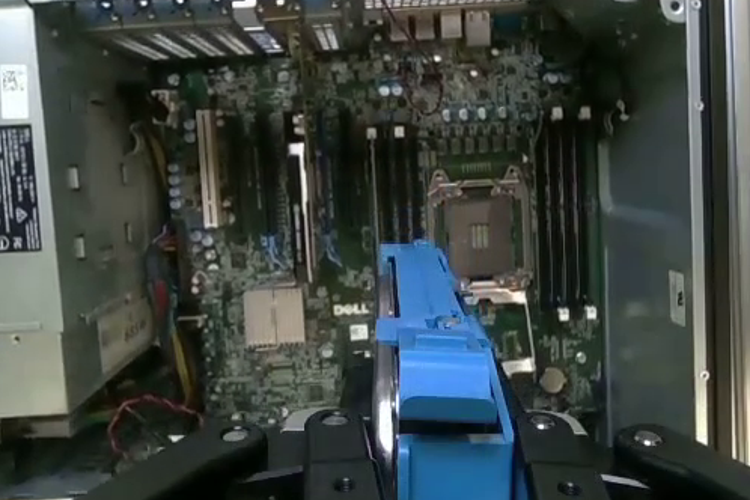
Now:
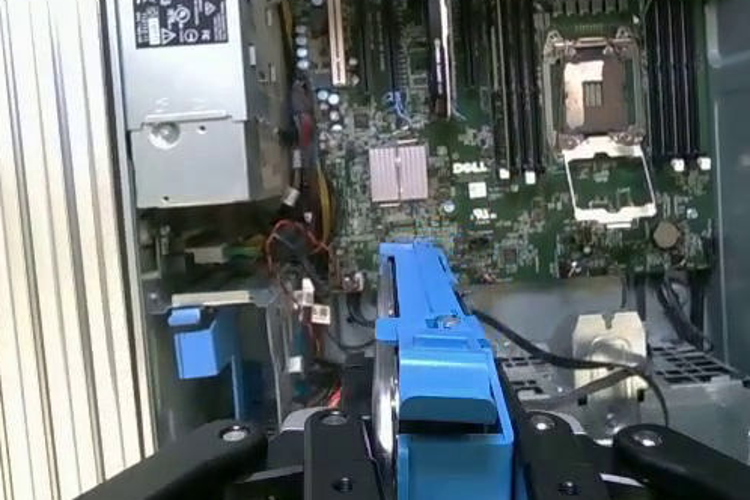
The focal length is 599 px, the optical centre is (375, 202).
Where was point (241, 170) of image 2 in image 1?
[59, 382]
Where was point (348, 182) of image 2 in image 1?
[225, 323]
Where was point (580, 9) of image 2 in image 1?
[466, 149]
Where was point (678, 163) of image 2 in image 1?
[563, 312]
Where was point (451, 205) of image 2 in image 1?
[329, 349]
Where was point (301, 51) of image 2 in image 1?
[174, 191]
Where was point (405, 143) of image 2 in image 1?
[282, 286]
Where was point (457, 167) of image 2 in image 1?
[337, 309]
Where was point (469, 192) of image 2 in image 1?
[350, 334]
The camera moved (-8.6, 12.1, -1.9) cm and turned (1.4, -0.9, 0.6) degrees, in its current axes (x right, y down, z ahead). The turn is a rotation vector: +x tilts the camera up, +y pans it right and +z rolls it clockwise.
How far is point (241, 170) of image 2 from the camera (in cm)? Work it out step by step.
In image 1: (59, 382)
Lens distortion: small
With the camera's turn undone = (59, 382) rotated by (-1.4, 0.9, -0.6) degrees = (71, 400)
Shift in y = 400 - 170 = 230 px
Pixels from centre = 400 - 202 = 198 px
Depth = (focal length * move down - pixels from centre * move ahead) / shift = (599 * 12.1 - 198 * (-1.9)) / 230 = (7247.9 - (-376.2)) / 230 = 7624.1 / 230 = 33.1 cm
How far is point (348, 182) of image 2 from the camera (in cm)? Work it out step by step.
In image 1: (225, 323)
Lens distortion: small
With the camera's turn undone = (225, 323) rotated by (-1.4, 0.9, -0.6) degrees = (236, 339)
Shift in y = 339 - 182 = 157 px
Pixels from centre = 339 - 202 = 137 px
Depth = (focal length * move down - pixels from centre * move ahead) / shift = (599 * 12.1 - 137 * (-1.9)) / 157 = (7247.9 - (-260.3)) / 157 = 7508.2 / 157 = 47.8 cm
